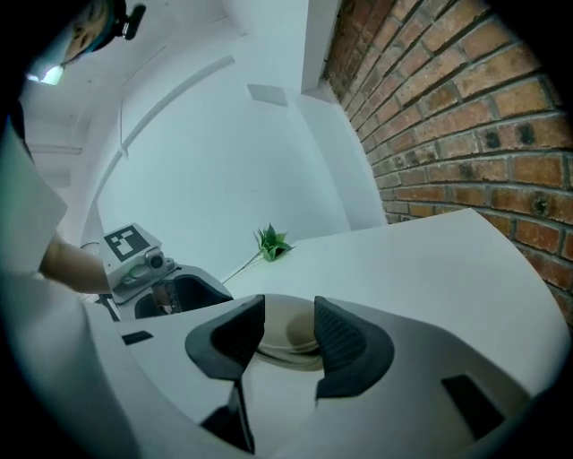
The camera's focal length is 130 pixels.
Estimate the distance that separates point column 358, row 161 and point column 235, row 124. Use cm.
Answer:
approximately 73 cm
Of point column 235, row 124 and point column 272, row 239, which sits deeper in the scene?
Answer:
point column 235, row 124
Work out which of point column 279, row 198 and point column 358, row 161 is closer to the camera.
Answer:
point column 358, row 161
